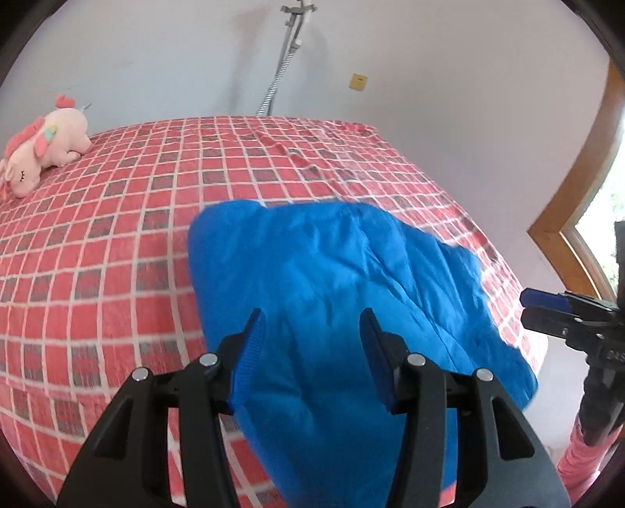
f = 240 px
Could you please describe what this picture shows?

A gripper's black jaws reach toward a puffy blue fabric item on a bed with a red checked sheet, while another gripper is partly visible at the right.

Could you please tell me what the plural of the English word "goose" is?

Geese

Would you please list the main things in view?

Bed with checked sheet, blue padded fabric item, plush toy, pole with hose, wall, window, grippers

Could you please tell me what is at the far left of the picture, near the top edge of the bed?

A plush toy

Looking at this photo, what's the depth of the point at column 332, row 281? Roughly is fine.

It's roughly 18 centimetres from the lens.

